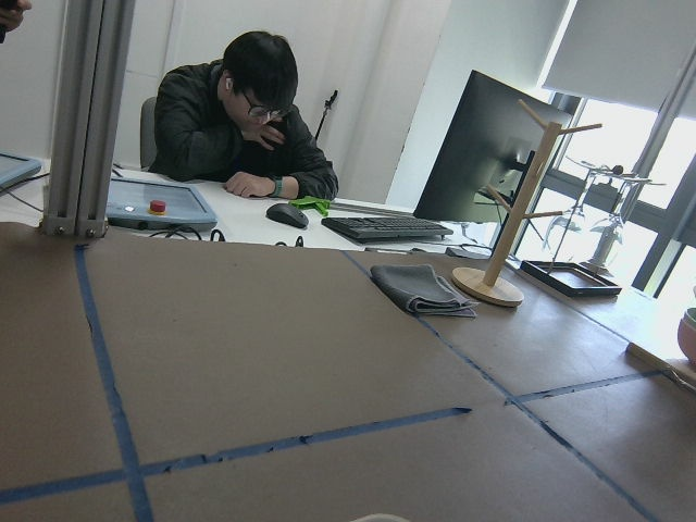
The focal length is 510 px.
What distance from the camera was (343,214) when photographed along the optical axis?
1476 mm

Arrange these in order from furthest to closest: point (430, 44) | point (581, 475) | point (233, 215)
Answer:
point (430, 44), point (233, 215), point (581, 475)

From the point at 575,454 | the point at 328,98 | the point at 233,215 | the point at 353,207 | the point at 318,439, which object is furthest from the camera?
the point at 328,98

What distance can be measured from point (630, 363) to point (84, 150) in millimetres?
784

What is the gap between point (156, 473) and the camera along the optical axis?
0.329 meters

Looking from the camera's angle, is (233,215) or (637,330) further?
(233,215)

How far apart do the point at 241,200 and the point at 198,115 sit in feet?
0.823

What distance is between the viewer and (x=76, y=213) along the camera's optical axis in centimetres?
59.0

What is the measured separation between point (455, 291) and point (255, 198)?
746mm

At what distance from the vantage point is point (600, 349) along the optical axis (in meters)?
0.768

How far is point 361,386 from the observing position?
1.607 ft

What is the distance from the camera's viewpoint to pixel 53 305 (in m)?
0.469

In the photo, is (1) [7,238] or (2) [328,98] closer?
(1) [7,238]

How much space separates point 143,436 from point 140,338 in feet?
0.417

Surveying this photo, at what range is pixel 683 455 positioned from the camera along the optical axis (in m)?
0.540

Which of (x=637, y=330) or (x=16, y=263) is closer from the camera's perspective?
(x=16, y=263)

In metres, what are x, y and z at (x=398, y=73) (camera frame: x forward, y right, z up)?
(2.392, 0.236, 0.901)

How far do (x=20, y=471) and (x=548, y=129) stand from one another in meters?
0.756

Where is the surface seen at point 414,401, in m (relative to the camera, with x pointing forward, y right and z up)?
(0.492, 0.065, -0.134)

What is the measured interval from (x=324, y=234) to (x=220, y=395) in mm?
852

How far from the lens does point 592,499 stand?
1.410 feet

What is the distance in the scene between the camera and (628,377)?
69.5 cm

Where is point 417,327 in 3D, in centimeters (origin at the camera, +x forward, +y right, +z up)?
(65.0, 8.8, -8.2)
